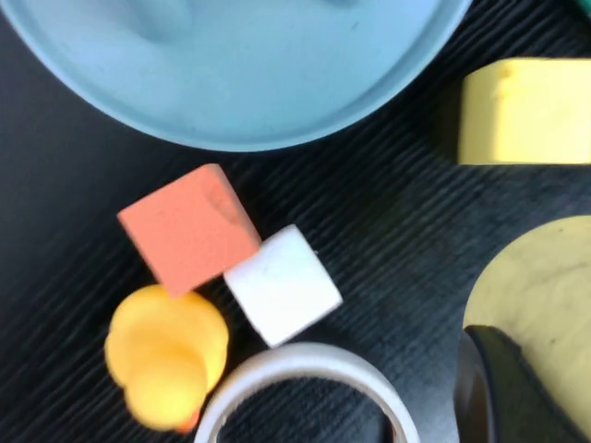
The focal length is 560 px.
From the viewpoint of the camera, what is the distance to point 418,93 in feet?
0.77

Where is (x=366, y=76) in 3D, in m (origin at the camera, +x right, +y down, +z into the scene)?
(0.028, -0.061, 0.229)

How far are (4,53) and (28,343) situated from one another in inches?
4.58

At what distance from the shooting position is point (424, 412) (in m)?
0.24

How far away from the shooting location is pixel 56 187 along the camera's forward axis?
227 mm

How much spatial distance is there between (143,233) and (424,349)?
12.5cm

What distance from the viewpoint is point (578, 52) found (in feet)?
0.78

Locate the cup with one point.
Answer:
(540, 285)

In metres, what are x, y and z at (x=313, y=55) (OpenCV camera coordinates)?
(0.006, -0.069, 0.227)

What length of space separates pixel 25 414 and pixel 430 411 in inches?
6.60

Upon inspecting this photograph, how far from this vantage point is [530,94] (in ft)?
0.66

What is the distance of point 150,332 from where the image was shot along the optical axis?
0.695 feet

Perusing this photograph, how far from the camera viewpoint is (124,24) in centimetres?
22.4

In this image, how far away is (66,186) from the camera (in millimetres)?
227

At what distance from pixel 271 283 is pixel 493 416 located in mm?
137
